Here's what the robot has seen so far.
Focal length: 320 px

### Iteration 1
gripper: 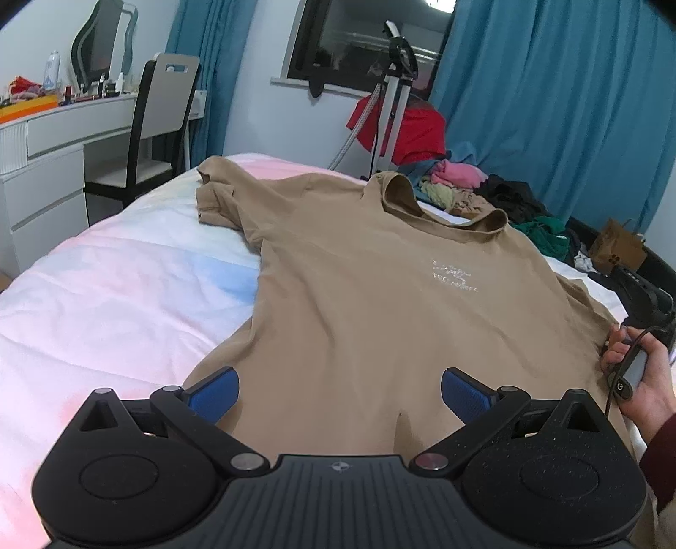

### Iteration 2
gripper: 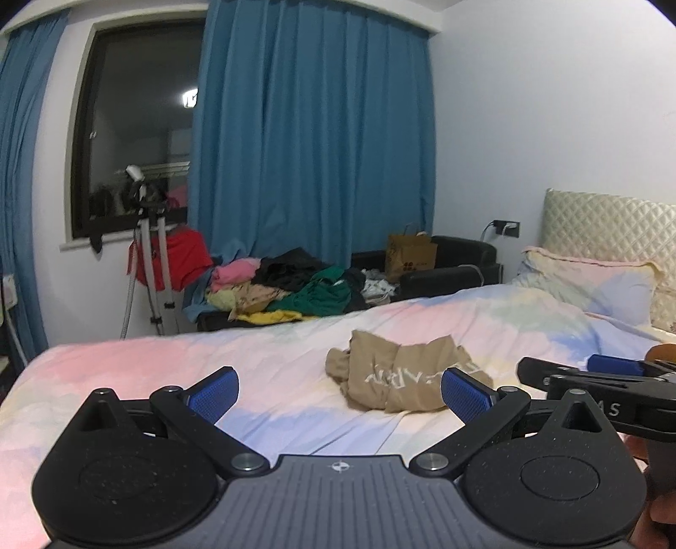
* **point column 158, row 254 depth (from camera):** 128 centimetres.
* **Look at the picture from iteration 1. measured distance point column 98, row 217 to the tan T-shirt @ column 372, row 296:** 165 centimetres.
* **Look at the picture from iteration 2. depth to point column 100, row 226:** 145 centimetres.
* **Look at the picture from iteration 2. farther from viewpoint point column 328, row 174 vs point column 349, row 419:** Point column 328, row 174.
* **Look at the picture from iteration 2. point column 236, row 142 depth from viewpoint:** 155 centimetres.
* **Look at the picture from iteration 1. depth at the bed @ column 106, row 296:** 22 centimetres.
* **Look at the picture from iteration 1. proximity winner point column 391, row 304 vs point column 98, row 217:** Point column 391, row 304.
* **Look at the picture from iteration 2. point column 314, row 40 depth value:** 153 centimetres.
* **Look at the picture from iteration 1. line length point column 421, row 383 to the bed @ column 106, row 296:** 27 centimetres.
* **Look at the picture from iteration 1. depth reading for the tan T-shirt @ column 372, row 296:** 30 centimetres.
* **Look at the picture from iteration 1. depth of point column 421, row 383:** 23 centimetres.
